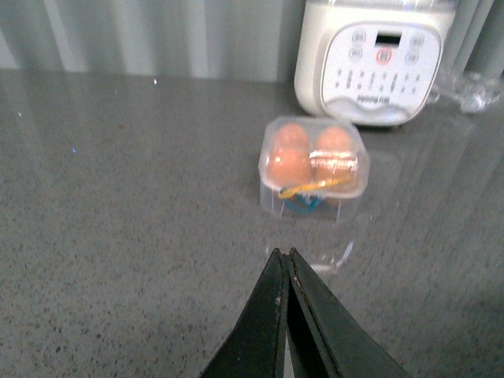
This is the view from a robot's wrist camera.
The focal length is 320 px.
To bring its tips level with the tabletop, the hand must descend 0.111 m.
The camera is 0.185 m above the tabletop.
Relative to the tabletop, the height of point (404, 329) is 0.000 m.
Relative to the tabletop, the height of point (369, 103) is 0.050 m.
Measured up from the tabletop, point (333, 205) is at 0.019 m.
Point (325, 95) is 0.056 m above the tabletop.
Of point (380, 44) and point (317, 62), point (380, 44) is higher.
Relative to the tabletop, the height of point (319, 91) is 0.060 m.
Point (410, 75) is 0.091 m above the tabletop.
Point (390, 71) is 0.094 m above the tabletop.
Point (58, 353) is 0.000 m above the tabletop.
